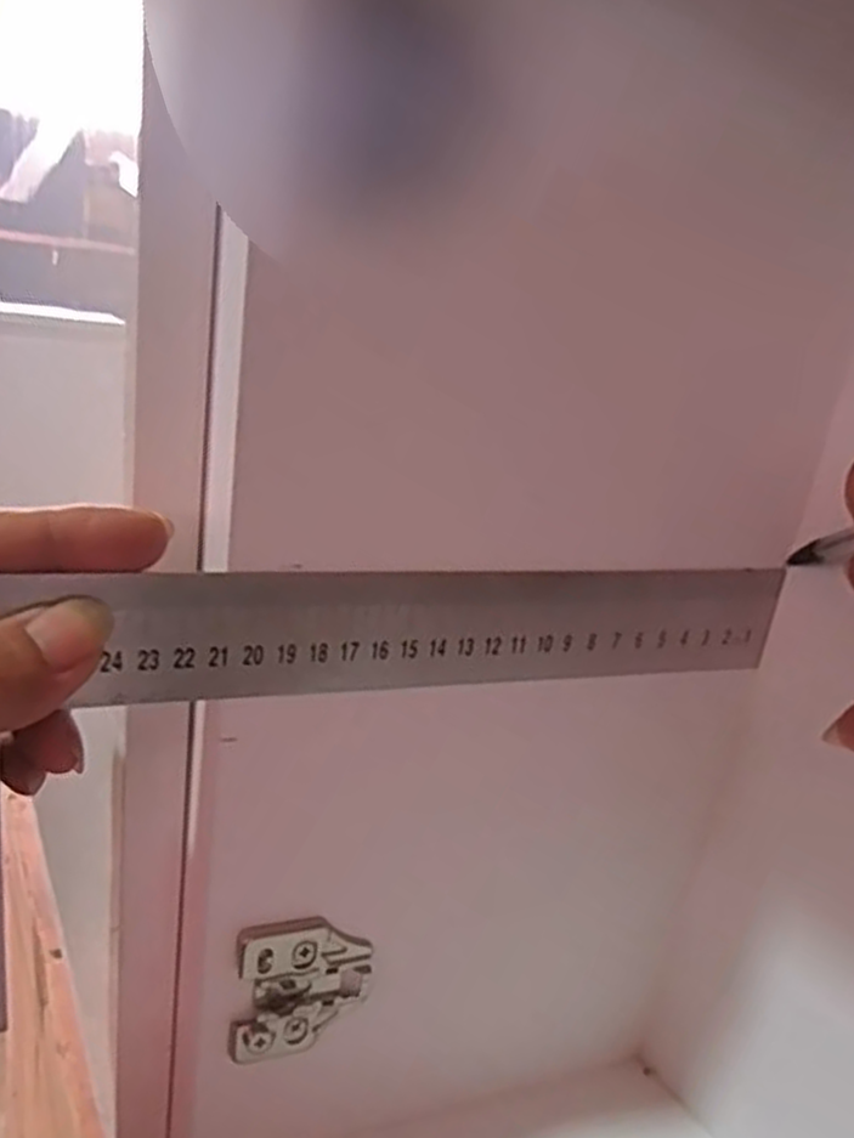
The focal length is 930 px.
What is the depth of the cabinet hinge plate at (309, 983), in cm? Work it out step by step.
Edges: (297, 920), (297, 1054)
Real size ≈ 4.6 cm
Size in the image = 1054 - 920 = 134 px
Depth = focal length × real size / size in the image = 930 × 4.6 / 134 = 31.9 cm
